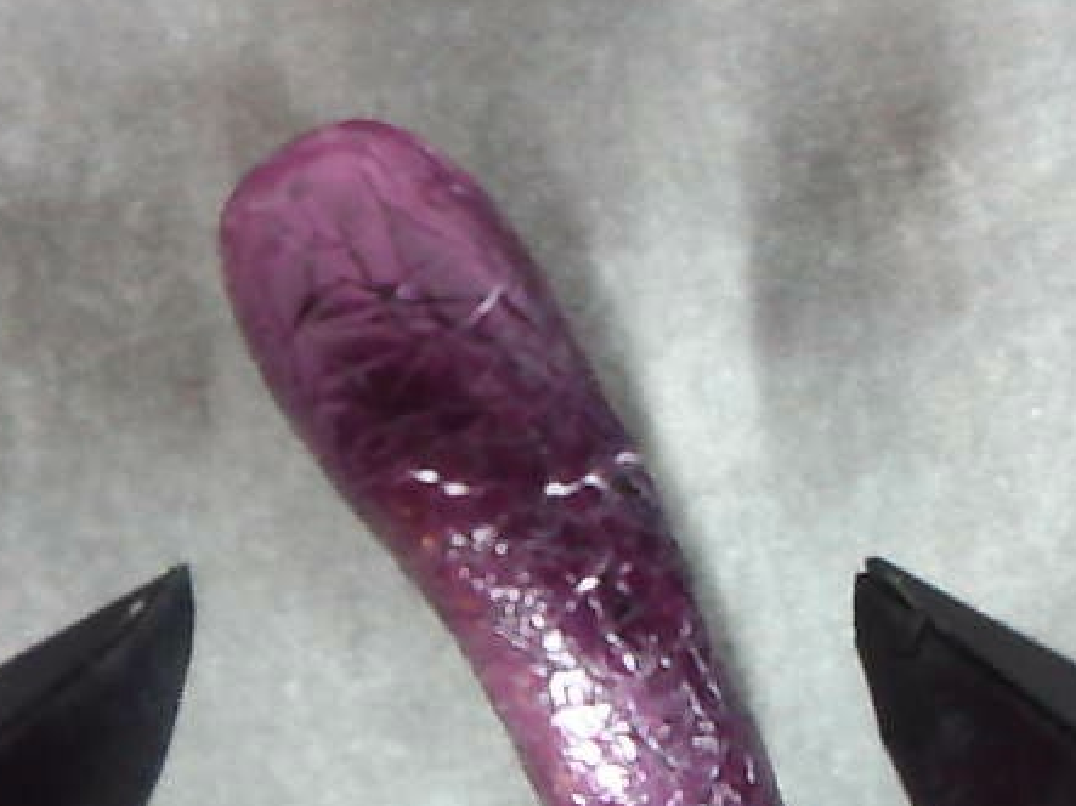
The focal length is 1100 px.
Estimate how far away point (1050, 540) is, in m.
0.192
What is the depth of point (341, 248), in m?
0.139
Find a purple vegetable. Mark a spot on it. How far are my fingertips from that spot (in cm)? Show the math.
Where the fingertips would meet: pixel (525, 600), depth: about 13.3 cm
Purple vegetable: pixel (496, 525), depth: about 14.1 cm
Ahead = object depth - fingertip depth = 14.1 - 13.3 = 0.8 cm
Right of the fingertips: about -0.4 cm
Down from the fingertips: about -0.8 cm
Distance = sqrt(ahead^2 + right^2 + down^2) = sqrt(0.8^2 + (-0.4)^2 + (-0.8)^2) = 1.2 cm
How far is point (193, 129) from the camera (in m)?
0.165
